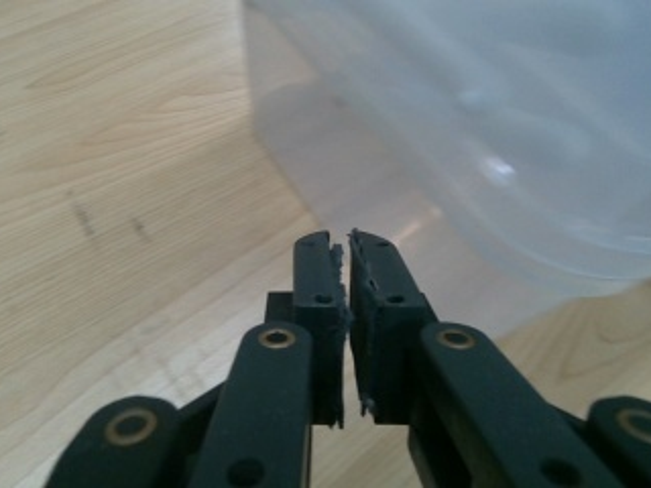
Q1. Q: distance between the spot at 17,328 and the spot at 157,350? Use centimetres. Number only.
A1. 6.2

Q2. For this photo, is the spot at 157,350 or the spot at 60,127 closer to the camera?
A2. spot at 157,350

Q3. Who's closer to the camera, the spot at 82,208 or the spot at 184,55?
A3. spot at 82,208

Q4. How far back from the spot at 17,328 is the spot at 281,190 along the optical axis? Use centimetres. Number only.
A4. 4.8

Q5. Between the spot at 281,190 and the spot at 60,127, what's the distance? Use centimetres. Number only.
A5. 12.7

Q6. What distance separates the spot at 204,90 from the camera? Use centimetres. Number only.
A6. 25.3

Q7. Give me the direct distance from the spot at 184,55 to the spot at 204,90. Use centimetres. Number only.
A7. 3.2

